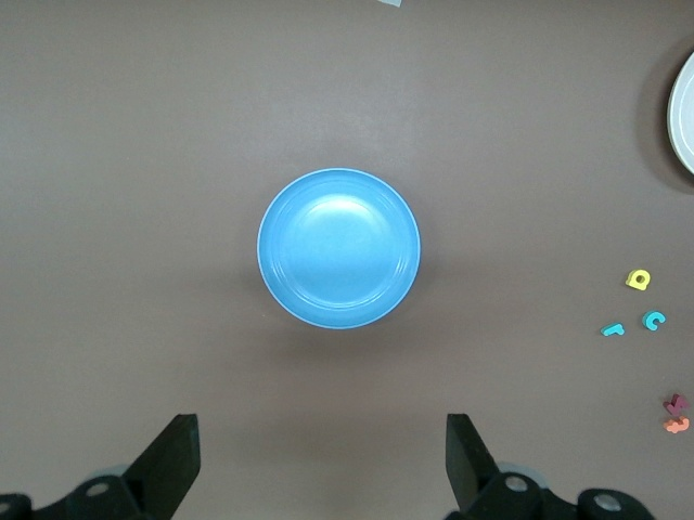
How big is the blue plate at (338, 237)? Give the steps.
Actual size ≈ 19.6 cm
Opposite edges: (281, 191), (395, 305)
Size in the image = √((395 − 281)² + (305 − 191)²) = 161 px
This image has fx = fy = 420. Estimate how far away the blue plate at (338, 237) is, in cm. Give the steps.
Distance from the camera = focal length × actual size / size in the image = 420 × 19.6 / 161 = 51.1 cm
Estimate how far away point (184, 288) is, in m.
0.54
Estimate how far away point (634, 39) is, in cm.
49.3
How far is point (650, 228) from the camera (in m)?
0.53
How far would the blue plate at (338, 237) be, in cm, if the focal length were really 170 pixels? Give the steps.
Distance from the camera = focal length × actual size / size in the image = 170 × 19.6 / 161 = 20.7 cm
